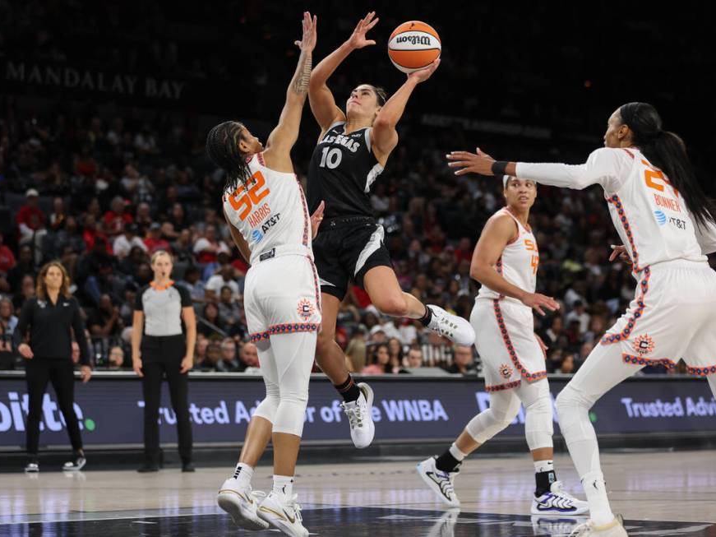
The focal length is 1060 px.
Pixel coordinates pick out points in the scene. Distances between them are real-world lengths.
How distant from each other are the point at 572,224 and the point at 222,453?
50.7 feet

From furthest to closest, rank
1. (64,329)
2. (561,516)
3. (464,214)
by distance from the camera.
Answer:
(464,214) > (64,329) > (561,516)

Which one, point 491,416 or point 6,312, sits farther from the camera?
point 6,312

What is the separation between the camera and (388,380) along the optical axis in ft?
47.2

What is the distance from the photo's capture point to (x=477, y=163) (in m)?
6.02

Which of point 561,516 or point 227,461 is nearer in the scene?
point 561,516

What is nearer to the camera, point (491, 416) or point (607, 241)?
point (491, 416)

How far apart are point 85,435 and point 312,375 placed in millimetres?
2887

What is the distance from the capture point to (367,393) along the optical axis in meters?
7.35

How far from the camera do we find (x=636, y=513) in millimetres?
7126

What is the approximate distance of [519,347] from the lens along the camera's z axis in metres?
8.13

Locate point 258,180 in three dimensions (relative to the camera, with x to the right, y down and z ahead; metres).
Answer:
(-0.59, -0.52, 6.31)

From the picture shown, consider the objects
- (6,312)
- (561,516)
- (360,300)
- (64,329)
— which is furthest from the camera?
(360,300)

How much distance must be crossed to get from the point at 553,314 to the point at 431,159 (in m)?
9.40

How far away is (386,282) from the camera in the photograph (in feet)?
22.8

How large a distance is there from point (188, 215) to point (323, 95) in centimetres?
1298

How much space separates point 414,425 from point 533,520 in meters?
7.62

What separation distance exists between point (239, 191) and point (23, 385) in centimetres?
703

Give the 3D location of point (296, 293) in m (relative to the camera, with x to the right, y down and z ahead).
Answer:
(-0.36, 0.14, 6.12)

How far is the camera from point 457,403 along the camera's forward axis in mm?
15001

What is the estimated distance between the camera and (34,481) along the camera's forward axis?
34.8 ft

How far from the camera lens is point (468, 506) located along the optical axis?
7.90 metres

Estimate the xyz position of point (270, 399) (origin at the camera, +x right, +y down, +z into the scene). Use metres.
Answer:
(-0.53, 0.80, 6.51)
